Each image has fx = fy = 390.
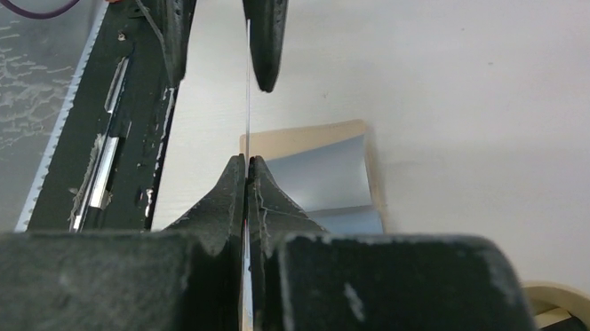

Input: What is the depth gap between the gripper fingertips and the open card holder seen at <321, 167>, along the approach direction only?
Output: 6.8 centimeters forward.
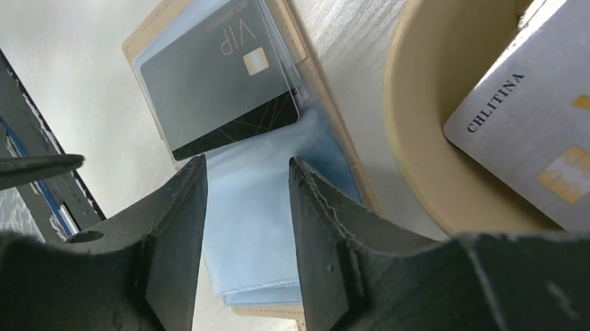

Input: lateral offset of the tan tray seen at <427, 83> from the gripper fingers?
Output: That's 4.7 centimeters to the right.
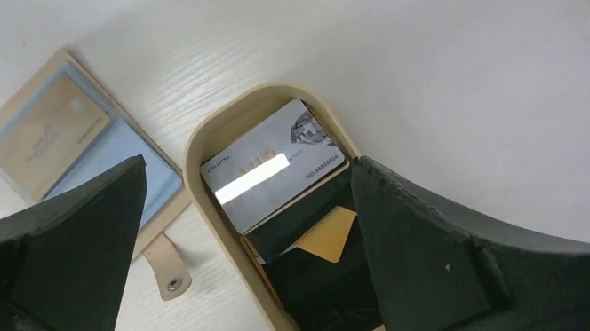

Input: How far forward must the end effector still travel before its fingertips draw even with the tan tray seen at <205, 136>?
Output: Estimated 7.3 centimeters.
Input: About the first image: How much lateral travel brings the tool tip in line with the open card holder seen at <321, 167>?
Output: 5.2 centimeters to the right, more or less.
